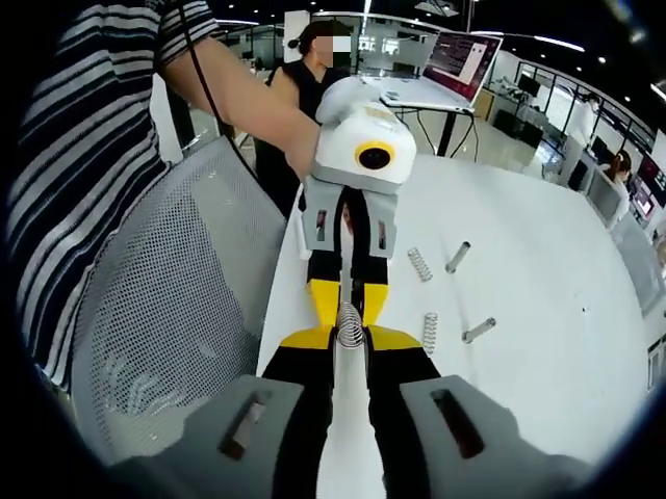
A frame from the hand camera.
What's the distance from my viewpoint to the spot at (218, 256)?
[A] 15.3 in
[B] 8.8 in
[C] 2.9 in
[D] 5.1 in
B
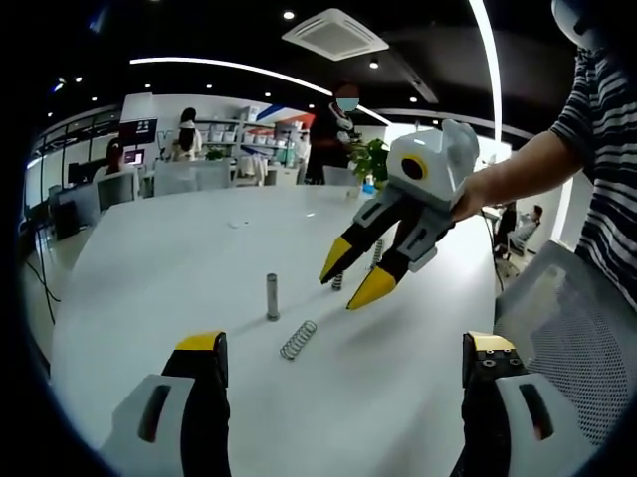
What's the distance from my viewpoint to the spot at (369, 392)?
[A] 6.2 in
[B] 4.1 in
A
